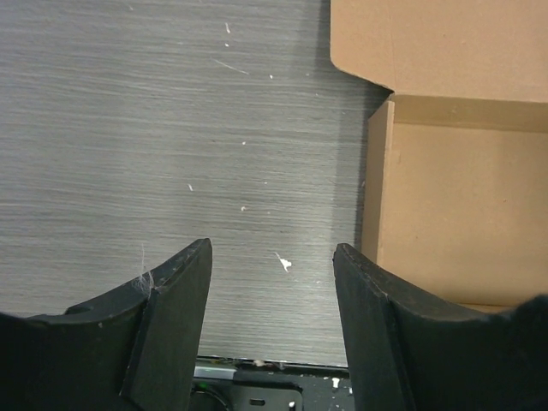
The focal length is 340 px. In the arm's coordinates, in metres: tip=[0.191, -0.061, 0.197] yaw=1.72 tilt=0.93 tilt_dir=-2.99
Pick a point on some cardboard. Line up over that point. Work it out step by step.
Cardboard: at (455, 213)
Spot straight below the gripper: (270, 232)
Offset right in the image ≈ 0.186 m
Offset up in the image ≈ 0.021 m
Image right, in the arm's axes = (cos(yaw), sin(yaw)) = (cos(1.72), sin(1.72)) = (-0.149, 0.989)
Image up, in the arm's axes = (-sin(yaw), cos(yaw)) = (-0.989, -0.149)
Move = offset right × image right + offset up × image up = 0.186 × (-0.149, 0.989) + 0.021 × (-0.989, -0.149) = (-0.048, 0.181) m
New position = tip + move = (0.191, -0.061) + (-0.048, 0.181) = (0.143, 0.120) m
Distance to move = √((-0.048)² + 0.181²) = 0.187 m
Lined up before the move (within 0.02 m)? 0.187 ≥ 0.02, so no
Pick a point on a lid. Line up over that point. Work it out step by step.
Lid: at (467, 49)
Spot straight below the gripper: (270, 232)
Offset right in the image ≈ 0.169 m
Offset up in the image ≈ 0.162 m
Image right, in the arm's axes = (cos(yaw), sin(yaw)) = (cos(1.72), sin(1.72)) = (-0.149, 0.989)
Image up, in the arm's axes = (-sin(yaw), cos(yaw)) = (-0.989, -0.149)
Move = offset right × image right + offset up × image up = 0.169 × (-0.149, 0.989) + 0.162 × (-0.989, -0.149) = (-0.185, 0.143) m
New position = tip + move = (0.191, -0.061) + (-0.185, 0.143) = (0.006, 0.082) m
Distance to move = √((-0.185)² + 0.143²) = 0.234 m
Lined up before the move (within 0.02 m)? 0.234 ≥ 0.02, so no
